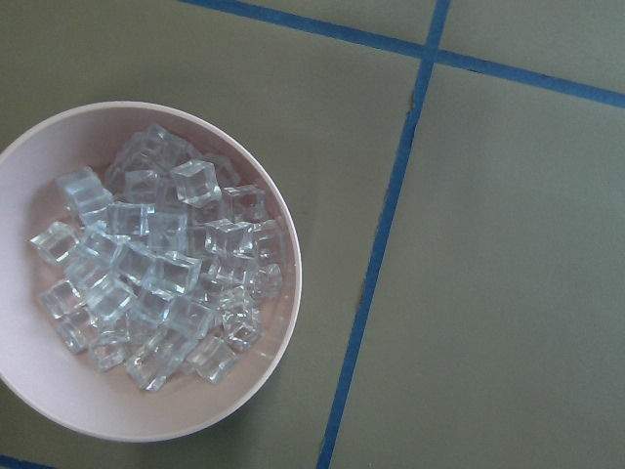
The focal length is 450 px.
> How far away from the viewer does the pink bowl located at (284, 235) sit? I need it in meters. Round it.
0.28 meters.
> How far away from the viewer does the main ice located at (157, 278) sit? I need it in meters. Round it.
0.30 meters.
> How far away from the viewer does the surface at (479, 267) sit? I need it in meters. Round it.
0.35 meters.
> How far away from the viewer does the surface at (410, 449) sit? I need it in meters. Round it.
0.37 meters.
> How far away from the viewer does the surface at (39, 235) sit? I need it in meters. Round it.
0.31 meters.
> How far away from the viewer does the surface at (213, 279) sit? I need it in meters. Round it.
0.30 meters.
